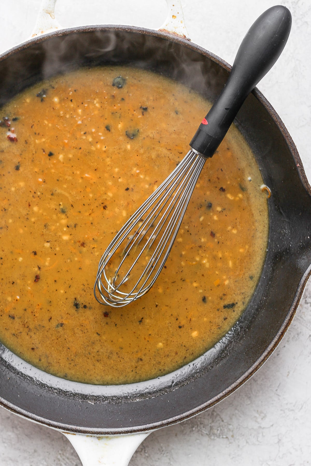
Can you estimate how far the whisk at (177, 189) is from point (197, 371), in millimetres? No need to be exact. Leave out the unit.
Answer: 134
Depth estimate for the whisk, please. (Unit: millimetres) No need to be exact. Leave out the unit.
Answer: 394
From where this photo was taken, how far away is point (197, 371), in millimetres? No need to be exact. Leave out the unit.
Answer: 412
Point (123, 238) is how far from point (79, 101), in millimetres? No need to be exact. Leave out the unit.
Answer: 108
